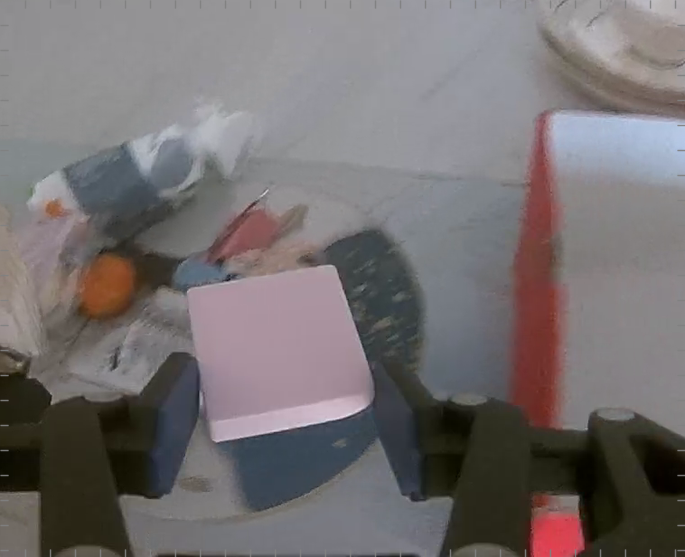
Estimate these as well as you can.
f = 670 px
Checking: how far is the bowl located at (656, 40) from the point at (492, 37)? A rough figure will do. 168 mm
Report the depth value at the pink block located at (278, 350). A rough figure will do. 154 mm
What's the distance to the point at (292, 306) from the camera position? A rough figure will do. 161 mm
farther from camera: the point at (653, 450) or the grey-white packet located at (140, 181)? the grey-white packet located at (140, 181)
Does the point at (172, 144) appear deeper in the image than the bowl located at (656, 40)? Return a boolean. false
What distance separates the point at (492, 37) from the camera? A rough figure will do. 578 mm
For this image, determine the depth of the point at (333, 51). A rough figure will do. 579 mm
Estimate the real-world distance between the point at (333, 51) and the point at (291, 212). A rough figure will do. 209 mm
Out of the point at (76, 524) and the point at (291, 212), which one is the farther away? the point at (291, 212)
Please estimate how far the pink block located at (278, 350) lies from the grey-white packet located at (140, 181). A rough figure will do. 276 mm
